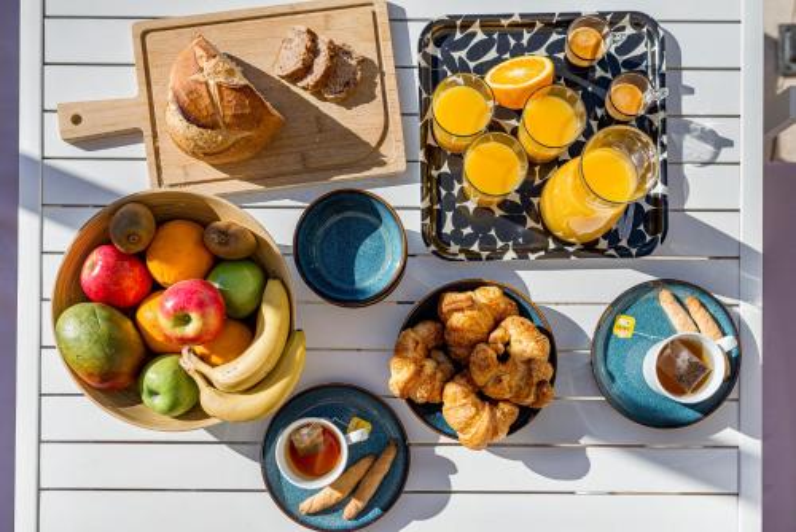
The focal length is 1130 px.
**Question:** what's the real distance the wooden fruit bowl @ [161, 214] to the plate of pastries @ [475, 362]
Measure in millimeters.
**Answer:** around 391 millimeters

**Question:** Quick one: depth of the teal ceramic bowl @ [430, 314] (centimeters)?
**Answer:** around 131.7 centimeters

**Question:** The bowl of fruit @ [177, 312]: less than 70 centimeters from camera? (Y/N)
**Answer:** N

